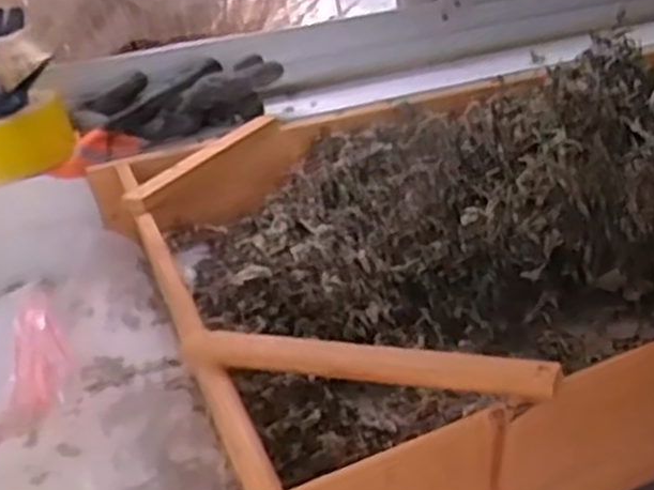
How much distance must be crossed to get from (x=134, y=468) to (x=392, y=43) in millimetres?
644

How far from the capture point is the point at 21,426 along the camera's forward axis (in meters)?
0.60

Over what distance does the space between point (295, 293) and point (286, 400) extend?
0.299 ft

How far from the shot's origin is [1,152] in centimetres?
79.5

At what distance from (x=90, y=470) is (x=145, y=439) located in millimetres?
34

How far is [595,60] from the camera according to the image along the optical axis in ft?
2.80

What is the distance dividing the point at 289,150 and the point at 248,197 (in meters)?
0.06

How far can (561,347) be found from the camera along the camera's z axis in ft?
1.77

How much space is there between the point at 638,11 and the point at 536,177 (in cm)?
65.2

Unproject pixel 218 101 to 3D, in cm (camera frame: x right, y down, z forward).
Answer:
(-9.0, -13.1, 85.6)

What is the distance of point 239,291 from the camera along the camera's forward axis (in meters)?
0.63

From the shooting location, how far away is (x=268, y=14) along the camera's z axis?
3.777 ft

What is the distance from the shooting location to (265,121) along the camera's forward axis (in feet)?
2.75

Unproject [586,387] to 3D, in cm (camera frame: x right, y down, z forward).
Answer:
(12.8, 7.1, 39.9)

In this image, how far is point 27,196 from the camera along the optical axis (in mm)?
807

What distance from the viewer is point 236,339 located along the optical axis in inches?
18.01

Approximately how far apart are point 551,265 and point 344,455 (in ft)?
0.78

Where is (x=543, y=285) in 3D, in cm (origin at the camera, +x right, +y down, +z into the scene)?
(15.9, 2.9, 60.3)
